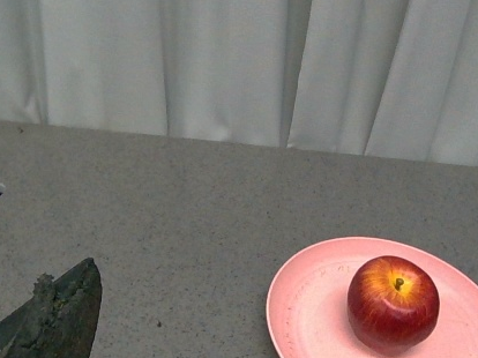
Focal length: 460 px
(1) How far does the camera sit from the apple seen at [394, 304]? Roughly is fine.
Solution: 382 mm
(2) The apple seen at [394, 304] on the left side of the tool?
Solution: no
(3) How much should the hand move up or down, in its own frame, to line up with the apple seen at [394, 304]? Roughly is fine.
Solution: 205 mm down
